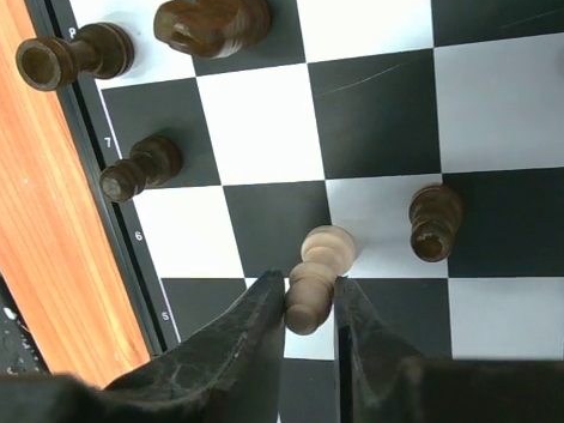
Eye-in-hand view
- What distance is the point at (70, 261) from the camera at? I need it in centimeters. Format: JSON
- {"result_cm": 24.0}
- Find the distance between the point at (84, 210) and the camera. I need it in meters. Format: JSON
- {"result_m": 0.224}
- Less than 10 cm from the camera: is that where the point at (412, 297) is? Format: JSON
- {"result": false}
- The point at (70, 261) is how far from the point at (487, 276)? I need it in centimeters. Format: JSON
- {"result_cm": 18.0}
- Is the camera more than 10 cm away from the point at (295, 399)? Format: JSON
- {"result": true}
